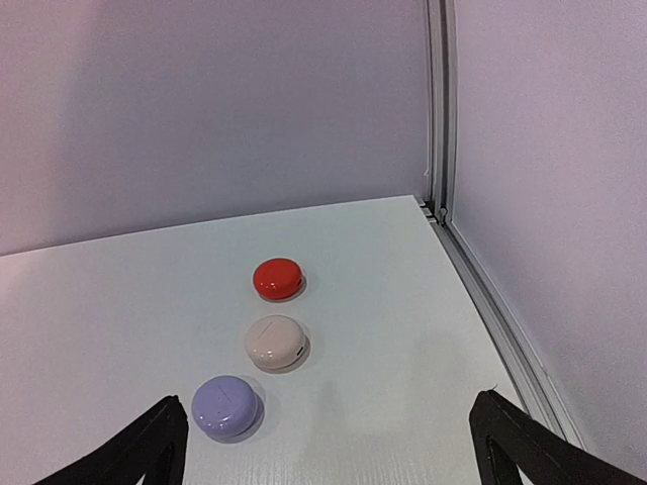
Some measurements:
3D dist the surface at 525,431 to the surface at 41,184 - 649mm
the surface at 525,431 distance from viewpoint - 64mm
the surface at 41,184 distance from lens - 432mm
larger camera distance the surface at 198,264 or the surface at 285,168 - the surface at 285,168
depth to the surface at 460,39 - 332mm
closer one (the surface at 612,190, the surface at 278,34) - the surface at 612,190
line length the surface at 198,264 to the surface at 278,34 - 293mm
